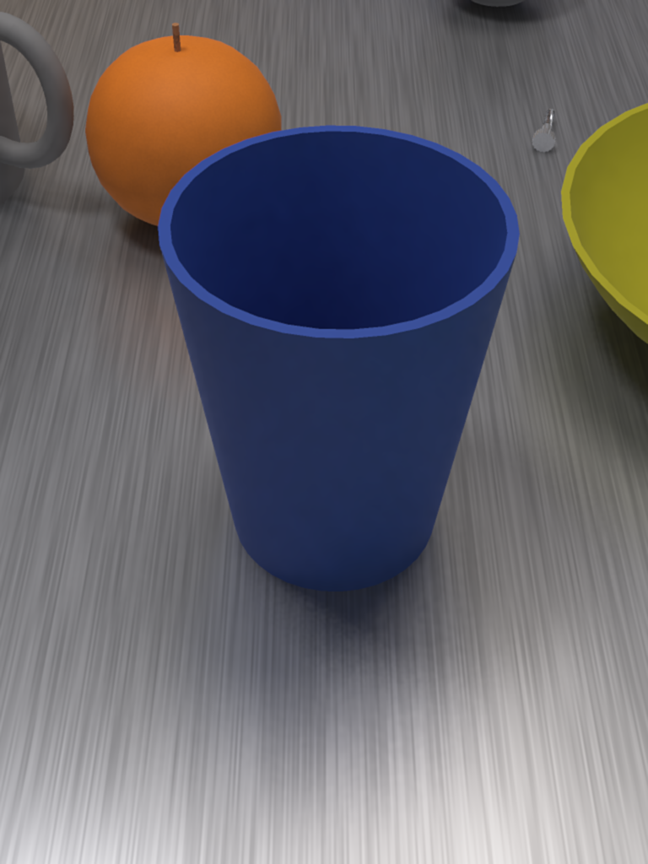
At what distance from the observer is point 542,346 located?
43.6cm

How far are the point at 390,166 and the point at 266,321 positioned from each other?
83mm

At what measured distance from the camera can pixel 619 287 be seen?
0.433 meters

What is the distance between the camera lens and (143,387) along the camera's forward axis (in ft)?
1.377

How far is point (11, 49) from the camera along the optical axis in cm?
58.9

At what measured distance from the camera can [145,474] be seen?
391mm

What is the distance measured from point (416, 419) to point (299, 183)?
8.2 cm

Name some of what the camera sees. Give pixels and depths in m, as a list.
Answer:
- bolt (545, 134): 0.520 m

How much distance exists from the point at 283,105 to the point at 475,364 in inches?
11.26

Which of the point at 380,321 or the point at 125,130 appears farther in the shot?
the point at 125,130

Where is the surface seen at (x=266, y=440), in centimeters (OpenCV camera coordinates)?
(-1.5, 0.2, 30.7)

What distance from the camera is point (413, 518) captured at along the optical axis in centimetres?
34.1

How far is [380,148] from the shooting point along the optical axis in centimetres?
33.3

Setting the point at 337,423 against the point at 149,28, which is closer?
the point at 337,423

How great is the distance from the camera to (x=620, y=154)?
46.4cm

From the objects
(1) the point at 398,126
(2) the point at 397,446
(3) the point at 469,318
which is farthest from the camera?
(1) the point at 398,126

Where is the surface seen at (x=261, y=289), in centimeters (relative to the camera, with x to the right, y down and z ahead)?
(-1.8, -4.2, 35.4)

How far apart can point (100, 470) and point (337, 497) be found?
0.344 ft
